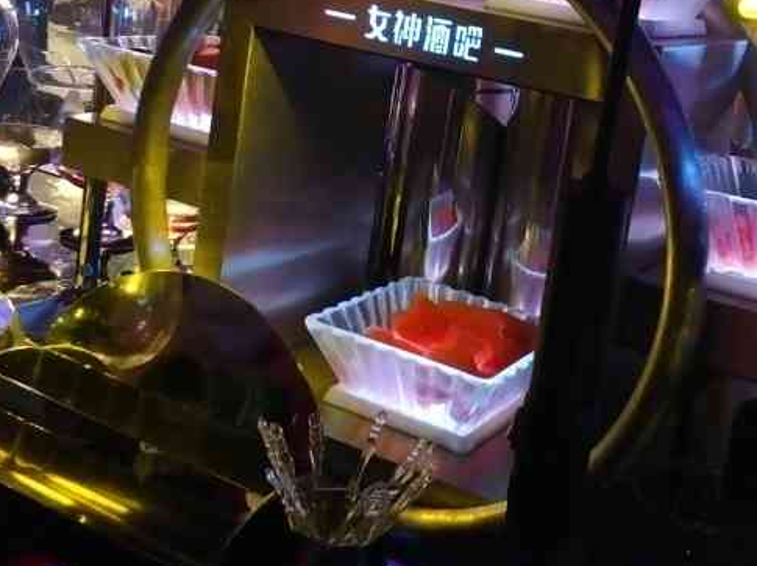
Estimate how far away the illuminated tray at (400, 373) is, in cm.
92.5
